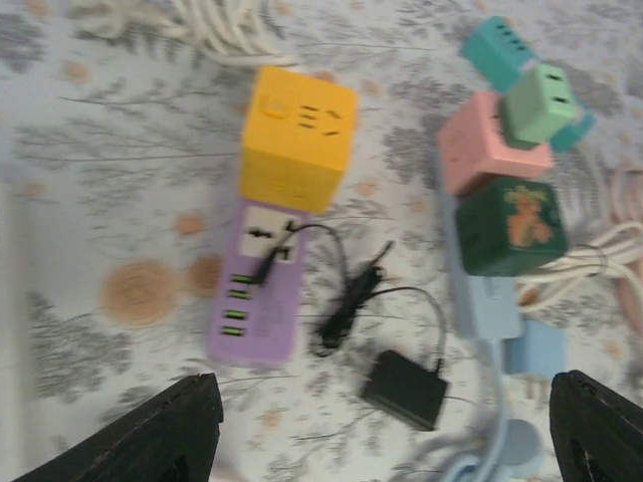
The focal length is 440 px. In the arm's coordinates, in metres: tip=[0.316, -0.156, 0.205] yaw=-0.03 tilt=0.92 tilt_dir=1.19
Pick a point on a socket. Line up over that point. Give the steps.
Socket: pixel (499, 52)
Going straight down, the gripper lands at: (250, 418)
Gap right in the image ≈ 0.205 m
Gap up in the image ≈ 0.345 m
Image right, in the arm's axes = (cos(yaw), sin(yaw)) = (cos(-0.03), sin(-0.03)) = (1.000, -0.030)
Image up, in the arm's axes = (-sin(yaw), cos(yaw)) = (0.030, 1.000)
Move = gap right · image right + gap up · image up = 0.205 · (1.000, -0.030) + 0.345 · (0.030, 1.000) = (0.215, 0.339) m
New position = tip + move = (0.316, -0.156) + (0.215, 0.339) = (0.531, 0.183) m
Distance to move = √(0.215² + 0.339²) = 0.401 m
Already lined up (within 0.02 m)? 0.401 ≥ 0.02, so no
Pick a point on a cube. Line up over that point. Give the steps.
Cube: pixel (300, 115)
Going straight down, the gripper lands at: (250, 418)
Gap right in the image ≈ -0.003 m
Gap up in the image ≈ 0.156 m
Image right, in the arm's axes = (cos(yaw), sin(yaw)) = (cos(-0.03), sin(-0.03)) = (1.000, -0.030)
Image up, in the arm's axes = (-sin(yaw), cos(yaw)) = (0.030, 1.000)
Move = gap right · image right + gap up · image up = -0.003 · (1.000, -0.030) + 0.156 · (0.030, 1.000) = (0.002, 0.156) m
New position = tip + move = (0.316, -0.156) + (0.002, 0.156) = (0.318, 0.000) m
Distance to move = √(0.002² + 0.156²) = 0.156 m
Already lined up (within 0.02 m)? 0.156 ≥ 0.02, so no
